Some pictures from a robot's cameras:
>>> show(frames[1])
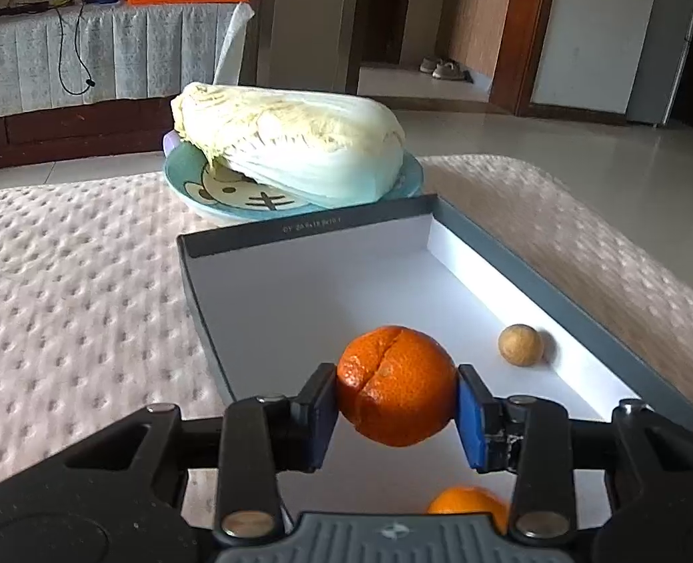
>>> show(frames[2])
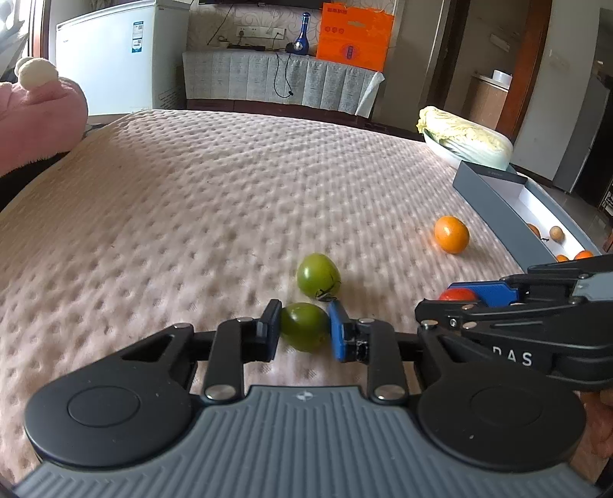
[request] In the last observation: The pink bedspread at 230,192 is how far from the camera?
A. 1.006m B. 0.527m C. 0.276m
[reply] C
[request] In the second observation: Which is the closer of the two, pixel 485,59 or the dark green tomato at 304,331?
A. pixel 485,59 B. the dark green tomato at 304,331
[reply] B
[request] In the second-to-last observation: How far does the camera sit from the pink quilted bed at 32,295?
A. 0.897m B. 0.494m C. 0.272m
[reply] C
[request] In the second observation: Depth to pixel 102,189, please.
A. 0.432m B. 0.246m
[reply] B
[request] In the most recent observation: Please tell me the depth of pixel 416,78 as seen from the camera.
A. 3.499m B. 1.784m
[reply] B
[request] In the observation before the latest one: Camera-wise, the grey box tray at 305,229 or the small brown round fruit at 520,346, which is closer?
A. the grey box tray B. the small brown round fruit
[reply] B
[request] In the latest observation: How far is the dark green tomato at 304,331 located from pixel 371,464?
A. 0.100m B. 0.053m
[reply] A
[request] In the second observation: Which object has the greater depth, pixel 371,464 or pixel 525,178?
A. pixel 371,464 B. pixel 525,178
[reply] B
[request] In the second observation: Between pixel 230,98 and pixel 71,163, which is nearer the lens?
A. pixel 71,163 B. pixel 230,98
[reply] A
